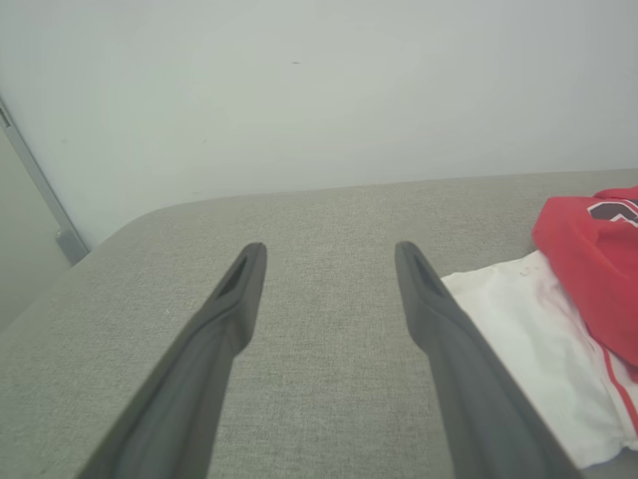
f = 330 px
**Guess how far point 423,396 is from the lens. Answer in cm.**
19.7

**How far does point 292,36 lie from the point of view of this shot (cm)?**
54.4

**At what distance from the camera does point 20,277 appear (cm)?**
70.4

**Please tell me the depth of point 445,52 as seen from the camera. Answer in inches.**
20.7

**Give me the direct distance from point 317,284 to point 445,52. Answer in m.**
0.477

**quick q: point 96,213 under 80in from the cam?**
Yes

